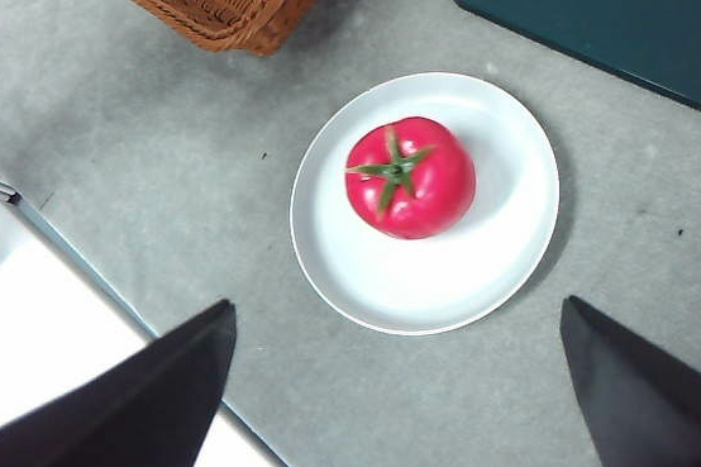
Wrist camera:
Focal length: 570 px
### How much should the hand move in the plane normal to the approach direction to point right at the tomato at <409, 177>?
0.2 in to the right, 2.1 in down

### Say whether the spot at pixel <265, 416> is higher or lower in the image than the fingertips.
lower

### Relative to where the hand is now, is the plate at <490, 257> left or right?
right

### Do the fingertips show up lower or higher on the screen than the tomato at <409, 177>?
lower

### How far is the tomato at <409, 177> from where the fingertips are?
approx. 8.8 in

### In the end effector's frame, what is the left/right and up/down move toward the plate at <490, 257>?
2.3 in to the right, 4.2 in down

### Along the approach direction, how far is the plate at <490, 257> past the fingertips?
approx. 8.6 in

